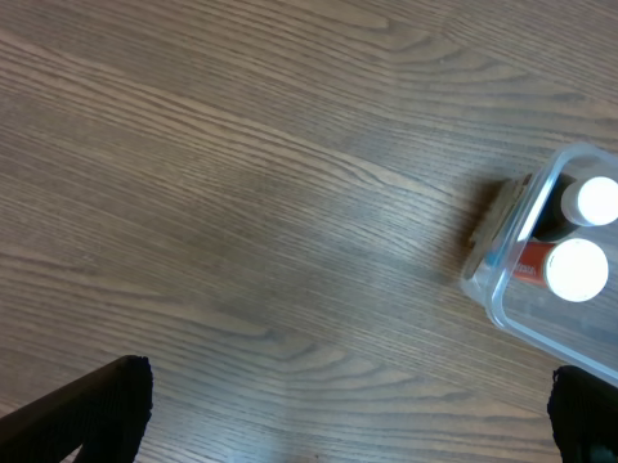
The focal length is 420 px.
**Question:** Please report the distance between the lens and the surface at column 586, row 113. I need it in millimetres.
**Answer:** 347

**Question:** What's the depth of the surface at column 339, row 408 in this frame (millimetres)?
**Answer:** 355

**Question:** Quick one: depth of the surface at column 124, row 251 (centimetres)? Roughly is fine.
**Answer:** 36

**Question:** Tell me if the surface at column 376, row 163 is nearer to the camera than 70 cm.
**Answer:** yes

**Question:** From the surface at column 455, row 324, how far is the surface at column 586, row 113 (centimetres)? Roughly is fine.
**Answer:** 22

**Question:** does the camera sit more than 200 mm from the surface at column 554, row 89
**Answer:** yes

